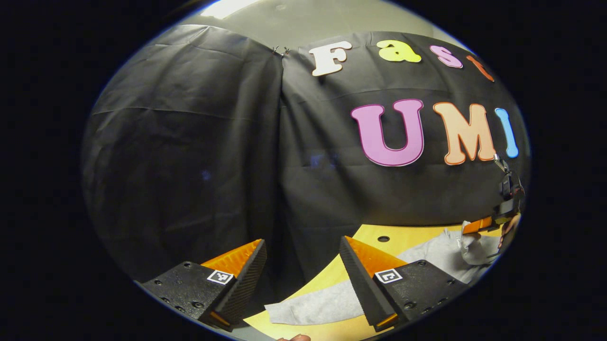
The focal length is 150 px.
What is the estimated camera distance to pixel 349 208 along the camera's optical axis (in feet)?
2.33

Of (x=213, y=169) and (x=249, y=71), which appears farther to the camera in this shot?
(x=249, y=71)

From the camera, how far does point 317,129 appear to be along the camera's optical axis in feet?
2.36

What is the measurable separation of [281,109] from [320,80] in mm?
280

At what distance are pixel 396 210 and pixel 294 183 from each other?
0.53m

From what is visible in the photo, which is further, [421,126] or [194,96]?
[421,126]

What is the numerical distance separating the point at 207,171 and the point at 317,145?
0.51m

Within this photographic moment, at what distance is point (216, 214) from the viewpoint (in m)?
0.40

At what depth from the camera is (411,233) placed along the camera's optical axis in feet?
1.54

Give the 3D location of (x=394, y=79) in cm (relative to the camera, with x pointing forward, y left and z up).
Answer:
(46.9, -41.6, 48.4)

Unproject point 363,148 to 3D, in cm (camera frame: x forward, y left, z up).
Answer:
(63.1, -26.5, 12.3)

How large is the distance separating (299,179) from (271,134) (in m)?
0.29

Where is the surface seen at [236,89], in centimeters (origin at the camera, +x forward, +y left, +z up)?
(44.8, 25.2, 35.6)

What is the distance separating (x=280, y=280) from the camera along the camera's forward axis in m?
0.61

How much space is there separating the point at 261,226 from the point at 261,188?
0.568 feet

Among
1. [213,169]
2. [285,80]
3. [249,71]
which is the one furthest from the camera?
[285,80]

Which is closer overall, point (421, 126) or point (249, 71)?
point (421, 126)

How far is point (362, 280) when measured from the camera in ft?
0.23

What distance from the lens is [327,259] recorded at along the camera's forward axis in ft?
2.47

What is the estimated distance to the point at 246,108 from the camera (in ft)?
1.63

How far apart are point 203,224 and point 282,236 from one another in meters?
0.46

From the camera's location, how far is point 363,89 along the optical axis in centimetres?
55.9

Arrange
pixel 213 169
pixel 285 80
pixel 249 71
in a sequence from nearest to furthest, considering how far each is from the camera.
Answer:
1. pixel 213 169
2. pixel 249 71
3. pixel 285 80
